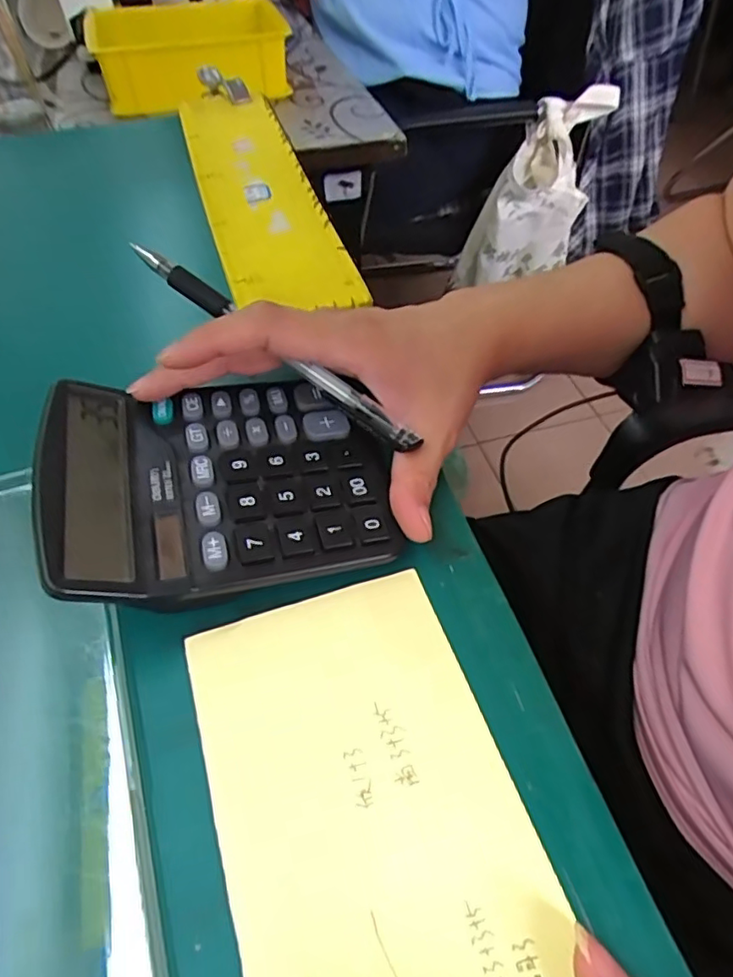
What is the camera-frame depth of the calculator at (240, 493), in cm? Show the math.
Edge pixels: (31, 496), (388, 493)
Real span parallel to the image plane ≈ 15.8 cm
Span in the image = sqrt((388 - 31)^2 + (496 - 493)^2) = 357 px
Focal length ≈ 600 px
Distance from the camera = focal length * real span / span in the image = 600 * 15.8 / 357 = 26.6 cm
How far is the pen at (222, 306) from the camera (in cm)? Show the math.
Edge pixels: (132, 243), (417, 449)
Real span parallel to the image plane ≈ 16.2 cm
Span in the image = sqrt((417 - 132)^2 + (449 - 243)^2) = 352 px
Distance from the camera = focal length * real span / span in the image = 600 * 16.2 / 352 = 27.6 cm
